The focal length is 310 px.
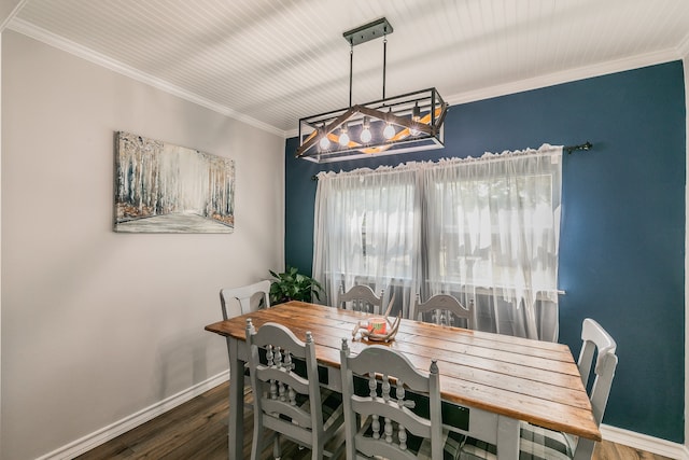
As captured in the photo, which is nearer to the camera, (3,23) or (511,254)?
(3,23)

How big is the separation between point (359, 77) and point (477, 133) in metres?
1.14

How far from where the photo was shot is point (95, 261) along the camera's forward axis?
216 centimetres

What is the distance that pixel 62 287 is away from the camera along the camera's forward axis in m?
2.00

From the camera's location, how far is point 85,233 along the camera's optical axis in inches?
83.0

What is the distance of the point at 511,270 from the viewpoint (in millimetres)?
2490

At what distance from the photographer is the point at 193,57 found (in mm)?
2188

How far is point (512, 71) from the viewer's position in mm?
2365

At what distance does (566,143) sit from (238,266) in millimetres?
3146

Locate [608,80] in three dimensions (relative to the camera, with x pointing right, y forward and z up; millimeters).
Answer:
(1939, 2244, 1098)

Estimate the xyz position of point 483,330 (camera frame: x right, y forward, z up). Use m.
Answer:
(1.19, 2.62, -0.86)

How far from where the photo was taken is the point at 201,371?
2877 millimetres

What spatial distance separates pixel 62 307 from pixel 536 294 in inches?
133

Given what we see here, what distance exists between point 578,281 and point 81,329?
359 centimetres

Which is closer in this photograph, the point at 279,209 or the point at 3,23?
the point at 3,23

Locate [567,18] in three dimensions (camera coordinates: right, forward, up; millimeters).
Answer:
(1286, 1762, 1215)

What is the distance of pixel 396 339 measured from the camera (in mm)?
1866

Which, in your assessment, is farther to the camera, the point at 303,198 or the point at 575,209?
the point at 303,198

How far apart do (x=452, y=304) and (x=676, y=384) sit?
1.54 meters

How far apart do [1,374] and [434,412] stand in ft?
7.79

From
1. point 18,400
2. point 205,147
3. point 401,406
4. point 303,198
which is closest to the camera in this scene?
point 401,406

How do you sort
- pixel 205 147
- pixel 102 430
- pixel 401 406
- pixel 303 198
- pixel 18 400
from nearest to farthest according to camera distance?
1. pixel 401 406
2. pixel 18 400
3. pixel 102 430
4. pixel 205 147
5. pixel 303 198

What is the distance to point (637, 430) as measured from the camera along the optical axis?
2154 millimetres
